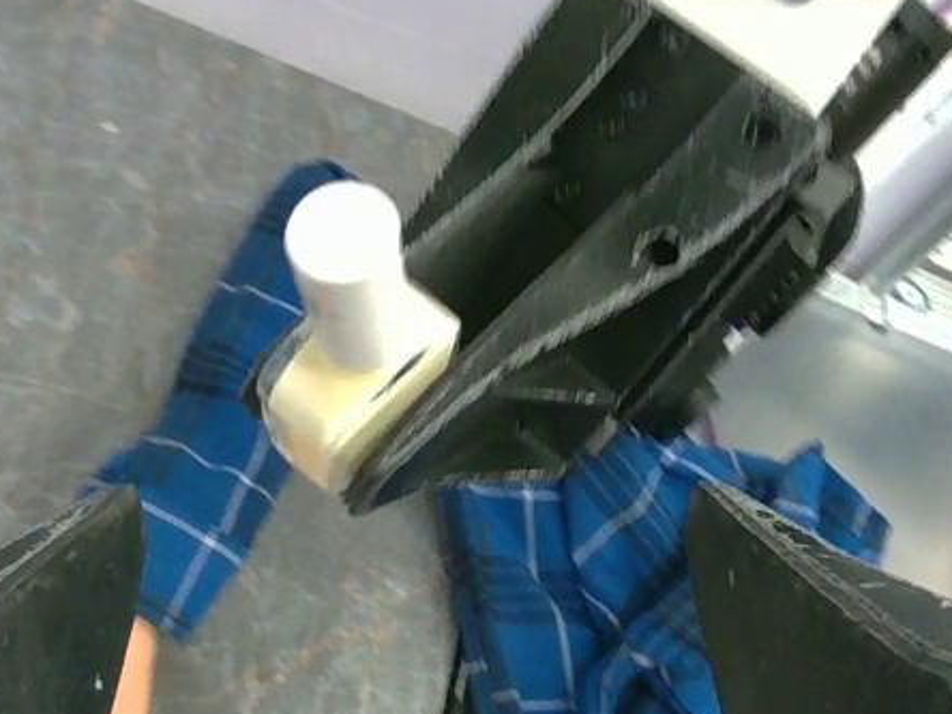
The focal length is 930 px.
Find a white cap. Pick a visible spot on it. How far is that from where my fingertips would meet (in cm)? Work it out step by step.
Where the fingertips would meet: pixel (416, 504), depth ≈ 14.9 cm
White cap: pixel (341, 236), depth ≈ 13.1 cm
Forward = object depth - fingertip depth = 13.1 - 14.9 = -1.8 cm
Right of the fingertips ≈ -1.0 cm
Down from the fingertips ≈ -4.0 cm
Total distance = √(forward² + right² + down²) = √((-1.8)² + (-1.0)² + (-4.0)²) = 4.5 cm
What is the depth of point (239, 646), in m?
0.479
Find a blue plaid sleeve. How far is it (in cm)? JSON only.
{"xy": [202, 470], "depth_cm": 47.1}
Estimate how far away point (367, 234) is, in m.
0.131
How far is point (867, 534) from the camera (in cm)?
60.5
